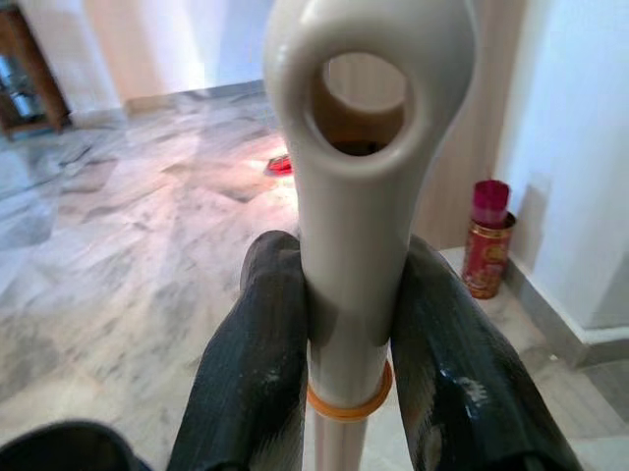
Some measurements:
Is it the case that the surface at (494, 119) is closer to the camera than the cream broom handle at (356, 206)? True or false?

false

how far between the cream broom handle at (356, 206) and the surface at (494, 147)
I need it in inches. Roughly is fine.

about 42 in

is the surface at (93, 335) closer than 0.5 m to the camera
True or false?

false

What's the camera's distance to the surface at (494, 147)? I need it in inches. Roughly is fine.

about 40 in

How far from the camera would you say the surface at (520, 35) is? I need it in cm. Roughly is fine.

about 87 cm

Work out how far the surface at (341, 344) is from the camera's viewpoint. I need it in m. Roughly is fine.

about 0.09 m

